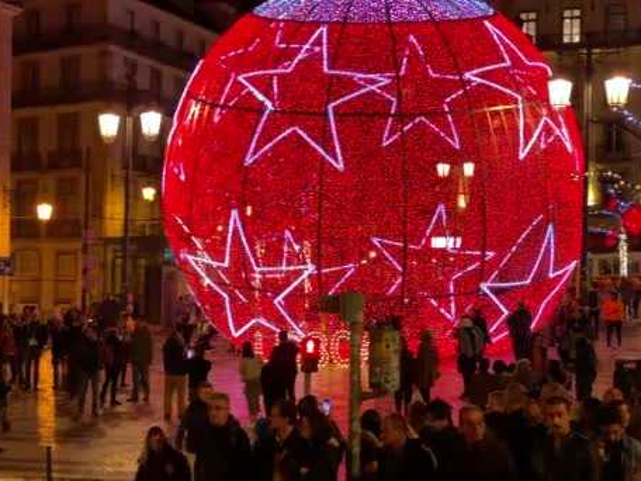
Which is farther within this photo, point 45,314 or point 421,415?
point 45,314

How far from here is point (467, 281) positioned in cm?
2235

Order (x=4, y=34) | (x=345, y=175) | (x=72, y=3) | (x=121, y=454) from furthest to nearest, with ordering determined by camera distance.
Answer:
1. (x=72, y=3)
2. (x=4, y=34)
3. (x=345, y=175)
4. (x=121, y=454)

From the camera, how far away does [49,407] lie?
68.4 feet

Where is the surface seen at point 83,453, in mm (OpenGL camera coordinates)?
(-2886, -2594, -15994)

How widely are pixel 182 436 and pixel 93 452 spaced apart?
3347 mm

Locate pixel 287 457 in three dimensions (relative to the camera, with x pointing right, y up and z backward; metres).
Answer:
(-0.23, -1.51, -9.13)

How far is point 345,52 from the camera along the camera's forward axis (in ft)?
72.7

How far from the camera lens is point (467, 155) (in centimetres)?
2193

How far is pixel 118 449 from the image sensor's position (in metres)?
16.3

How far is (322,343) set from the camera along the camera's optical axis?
23.3 metres

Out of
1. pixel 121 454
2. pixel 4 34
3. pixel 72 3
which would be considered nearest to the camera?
pixel 121 454

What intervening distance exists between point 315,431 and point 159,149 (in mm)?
49737

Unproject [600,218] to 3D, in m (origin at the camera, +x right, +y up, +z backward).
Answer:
(13.02, 1.01, -61.00)

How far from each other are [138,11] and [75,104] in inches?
193

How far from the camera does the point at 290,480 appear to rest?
9070 millimetres

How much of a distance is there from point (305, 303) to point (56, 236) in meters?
34.8

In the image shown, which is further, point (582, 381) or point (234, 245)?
point (234, 245)

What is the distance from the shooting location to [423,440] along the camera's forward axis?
30.1ft

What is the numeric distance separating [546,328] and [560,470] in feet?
83.0

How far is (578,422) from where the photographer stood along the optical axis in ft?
31.1

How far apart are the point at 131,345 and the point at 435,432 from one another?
1212 cm

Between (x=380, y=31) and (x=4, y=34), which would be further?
(x=4, y=34)
